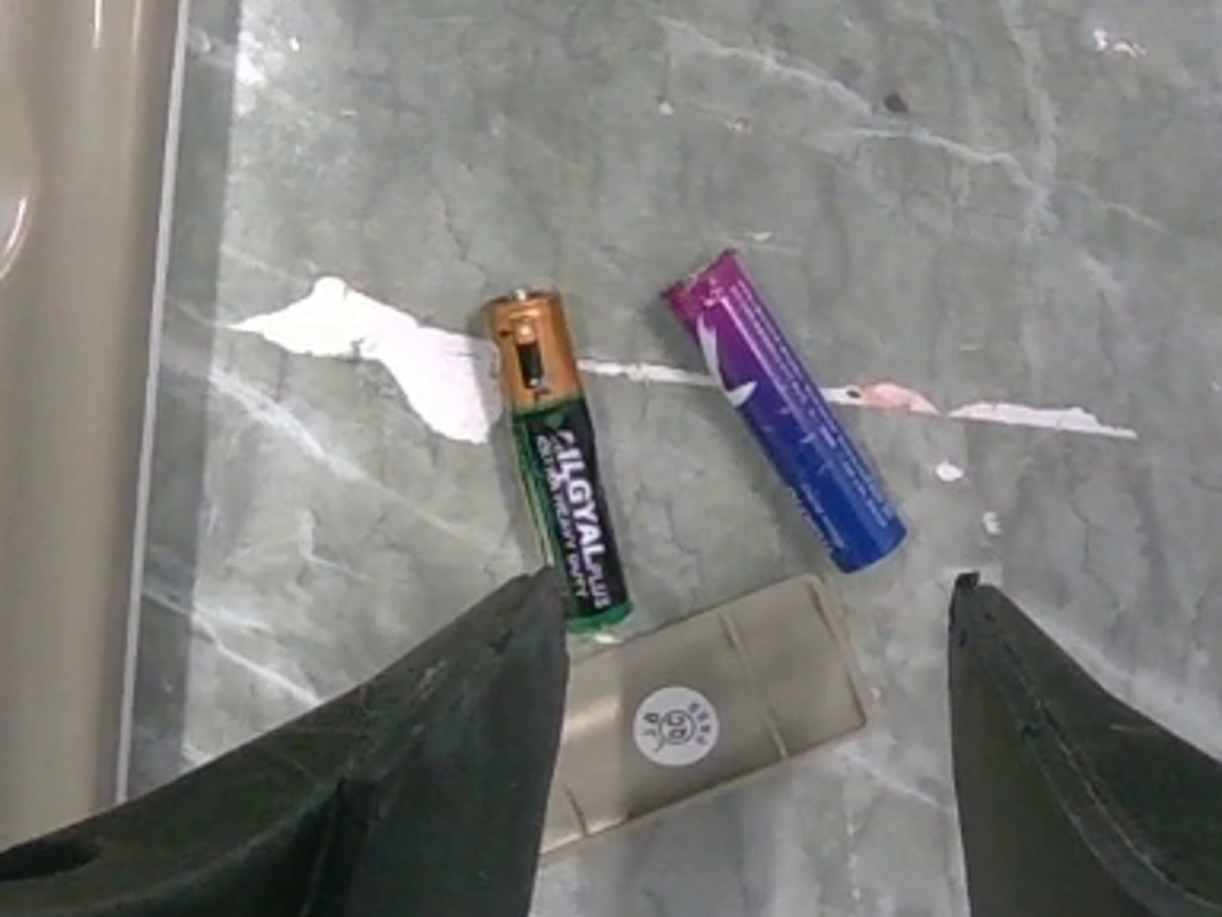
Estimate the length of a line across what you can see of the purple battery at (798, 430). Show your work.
True size ≈ 4.2 cm
Edge pixels: (697, 274), (881, 556)
Apparent size = √((881 - 697)² + (556 - 274)²) = 337 px
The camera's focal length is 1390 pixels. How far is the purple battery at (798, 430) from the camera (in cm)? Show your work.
Depth = focal length · true size / apparent size = 1390 · 4.2 / 337 = 17.3 cm
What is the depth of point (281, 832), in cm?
8.1
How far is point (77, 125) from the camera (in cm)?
15.0
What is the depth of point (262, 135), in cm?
16.9
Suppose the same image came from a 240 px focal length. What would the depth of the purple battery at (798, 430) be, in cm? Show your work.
Depth = focal length · true size / apparent size = 240 · 4.2 / 337 = 3.0 cm
